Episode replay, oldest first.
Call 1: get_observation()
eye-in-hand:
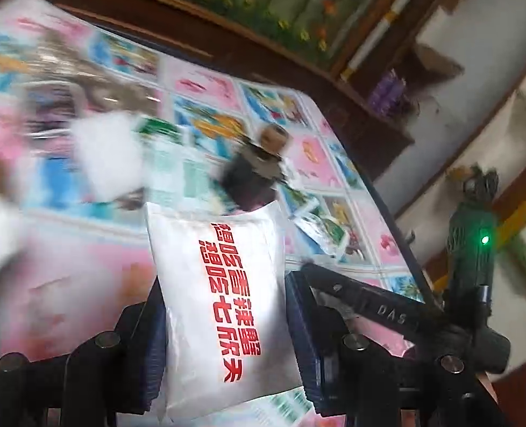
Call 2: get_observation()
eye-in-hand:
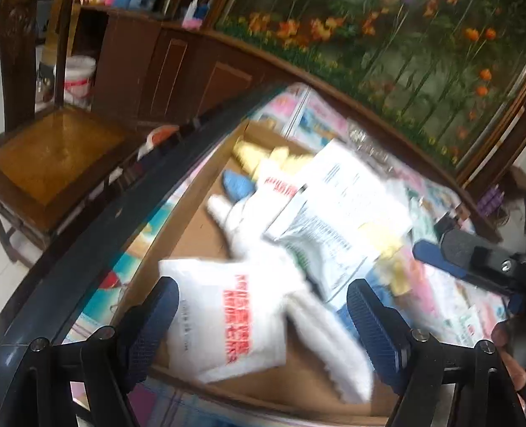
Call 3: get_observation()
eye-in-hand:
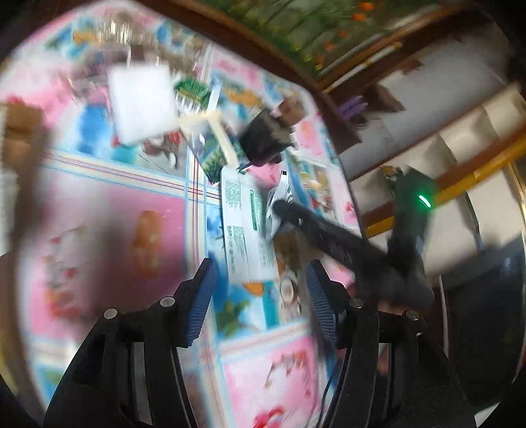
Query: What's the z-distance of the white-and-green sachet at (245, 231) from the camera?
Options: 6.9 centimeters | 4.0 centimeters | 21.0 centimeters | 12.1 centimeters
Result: 21.0 centimeters
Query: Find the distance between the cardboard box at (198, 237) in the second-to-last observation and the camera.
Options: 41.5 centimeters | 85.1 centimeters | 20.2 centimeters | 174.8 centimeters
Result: 20.2 centimeters
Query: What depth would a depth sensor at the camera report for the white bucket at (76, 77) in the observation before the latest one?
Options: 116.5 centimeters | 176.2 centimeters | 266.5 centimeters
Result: 116.5 centimeters
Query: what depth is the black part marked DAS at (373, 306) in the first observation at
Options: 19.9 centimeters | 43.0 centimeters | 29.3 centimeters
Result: 19.9 centimeters
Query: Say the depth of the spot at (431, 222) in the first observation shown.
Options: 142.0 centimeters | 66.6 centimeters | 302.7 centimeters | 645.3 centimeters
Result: 142.0 centimeters
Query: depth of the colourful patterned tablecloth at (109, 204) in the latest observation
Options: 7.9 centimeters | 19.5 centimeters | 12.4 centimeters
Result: 12.4 centimeters
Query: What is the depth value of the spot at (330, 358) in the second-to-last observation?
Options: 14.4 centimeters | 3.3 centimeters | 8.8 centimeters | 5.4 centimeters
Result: 14.4 centimeters
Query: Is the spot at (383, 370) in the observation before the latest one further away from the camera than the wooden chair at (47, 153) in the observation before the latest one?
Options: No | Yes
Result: No
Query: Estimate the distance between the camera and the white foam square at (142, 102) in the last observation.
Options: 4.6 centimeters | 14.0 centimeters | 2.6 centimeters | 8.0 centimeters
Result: 14.0 centimeters
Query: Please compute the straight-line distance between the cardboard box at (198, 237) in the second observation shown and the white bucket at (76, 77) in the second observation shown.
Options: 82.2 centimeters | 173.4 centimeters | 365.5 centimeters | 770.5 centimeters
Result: 173.4 centimeters
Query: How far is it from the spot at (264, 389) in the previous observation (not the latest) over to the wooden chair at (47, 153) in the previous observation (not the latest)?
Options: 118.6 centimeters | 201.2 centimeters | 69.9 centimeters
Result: 69.9 centimeters
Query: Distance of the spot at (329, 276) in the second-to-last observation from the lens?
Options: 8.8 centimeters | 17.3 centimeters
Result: 17.3 centimeters
